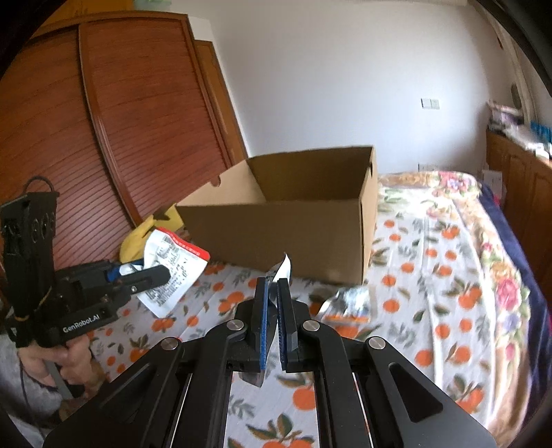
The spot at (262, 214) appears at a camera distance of 0.254m.
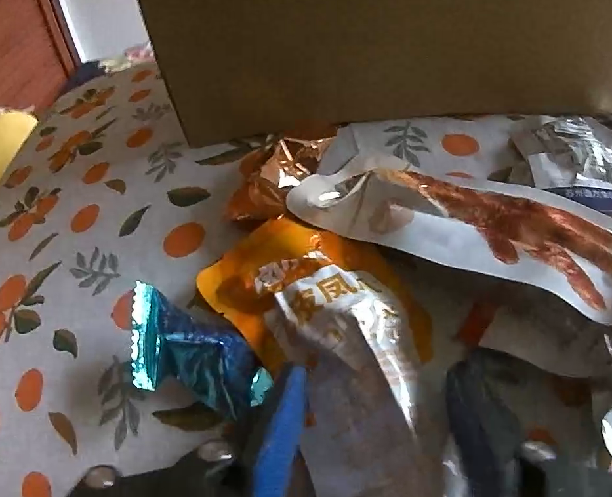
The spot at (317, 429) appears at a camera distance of 0.111m.
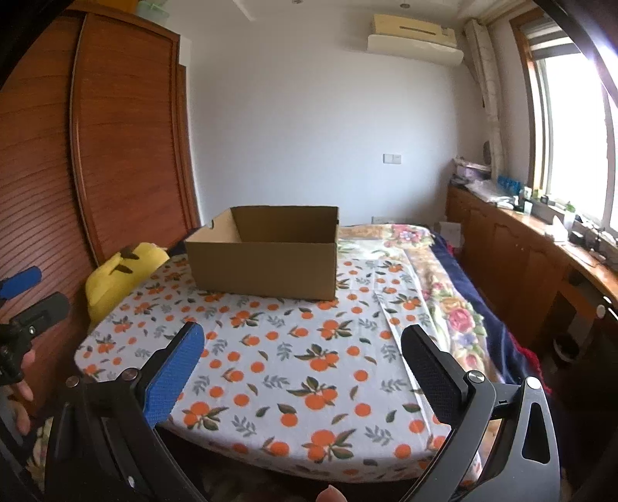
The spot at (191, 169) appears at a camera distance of 2.136m.
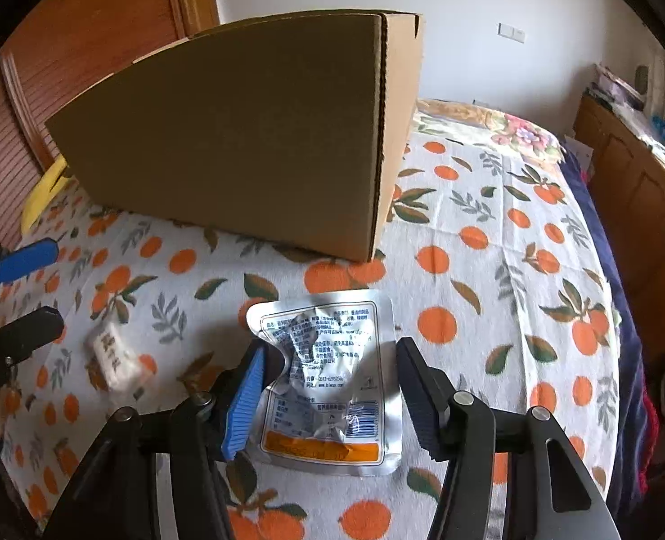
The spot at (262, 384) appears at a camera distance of 0.101m.
